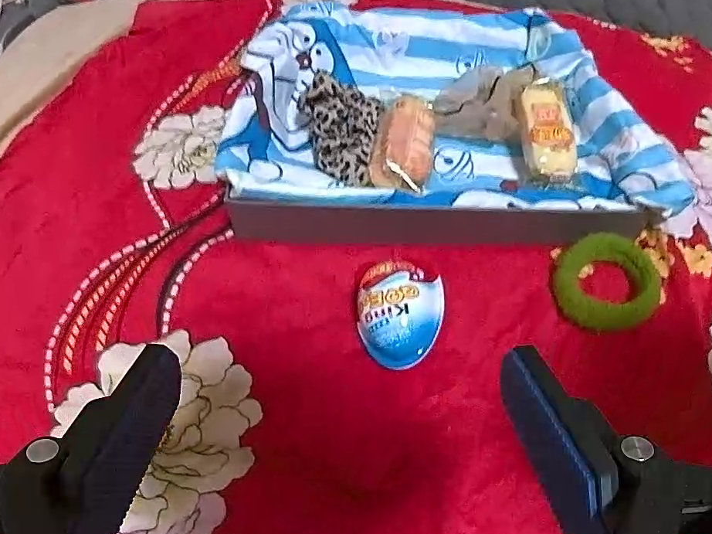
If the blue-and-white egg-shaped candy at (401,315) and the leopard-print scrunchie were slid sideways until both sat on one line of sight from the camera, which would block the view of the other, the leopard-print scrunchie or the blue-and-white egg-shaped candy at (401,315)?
The blue-and-white egg-shaped candy
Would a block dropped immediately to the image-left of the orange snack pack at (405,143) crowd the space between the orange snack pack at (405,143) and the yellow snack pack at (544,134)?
No
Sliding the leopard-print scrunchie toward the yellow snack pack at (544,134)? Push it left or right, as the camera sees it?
Right
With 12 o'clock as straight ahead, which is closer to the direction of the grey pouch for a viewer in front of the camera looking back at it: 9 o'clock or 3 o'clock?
9 o'clock
